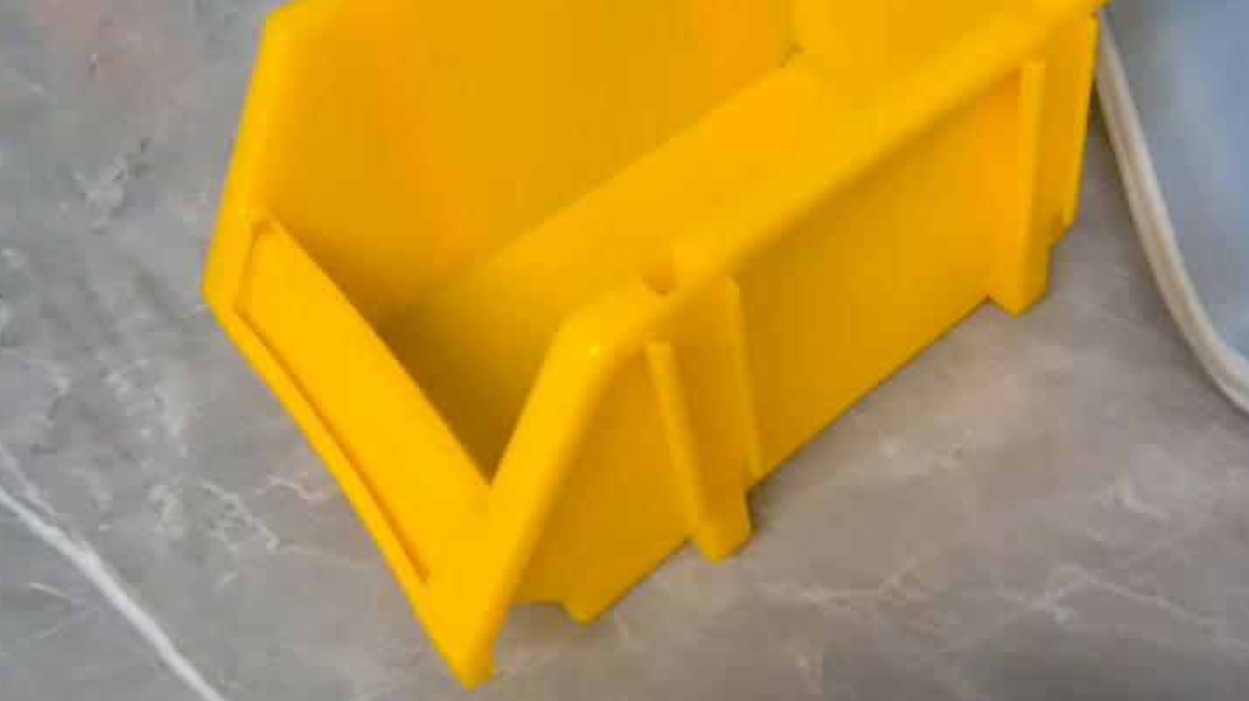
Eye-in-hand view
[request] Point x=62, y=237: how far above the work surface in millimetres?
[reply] 0
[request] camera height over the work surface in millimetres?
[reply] 207
